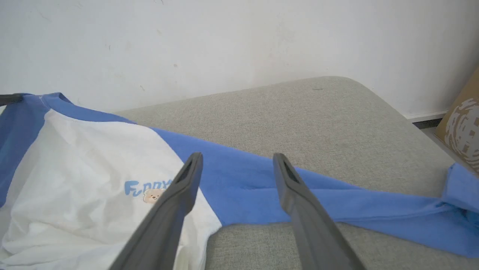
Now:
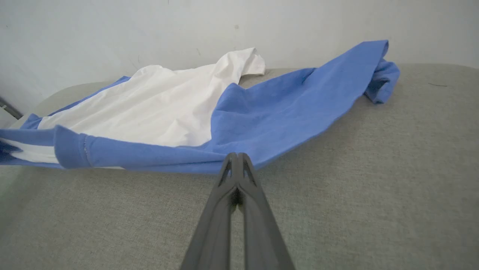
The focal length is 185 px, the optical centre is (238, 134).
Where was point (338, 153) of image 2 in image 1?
[265, 137]
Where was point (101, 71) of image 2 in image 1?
hidden
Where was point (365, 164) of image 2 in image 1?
[281, 139]
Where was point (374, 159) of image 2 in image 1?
[286, 135]
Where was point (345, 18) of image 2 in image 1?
[255, 54]
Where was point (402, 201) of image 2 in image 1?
[304, 154]
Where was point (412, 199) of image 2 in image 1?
[310, 151]
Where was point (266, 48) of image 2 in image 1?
[202, 80]
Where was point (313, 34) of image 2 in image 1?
[236, 66]
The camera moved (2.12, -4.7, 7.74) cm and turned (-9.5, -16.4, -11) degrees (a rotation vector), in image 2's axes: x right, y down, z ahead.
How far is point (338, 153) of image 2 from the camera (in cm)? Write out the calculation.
Match in image 1: (265, 137)
Lens distortion: small
Without the rotation = (265, 137) rotated by (9.5, 16.4, 11) degrees = (325, 116)
Parallax in y = 116 - 153 = -37 px
Pixels from centre = 116 - 134 = -18 px
Depth = (focal length · move down - pixels from centre · move ahead) / parallax = (185 · (-4.7) - (-18) · 7.74) / (-37) = (-869.5 - (-139.32)) / (-37) = -730.18 / (-37) = 19.7 cm
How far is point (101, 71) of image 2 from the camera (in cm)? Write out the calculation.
Match in image 1: hidden, so can't triangulate
Depth ≈ 63.3 cm
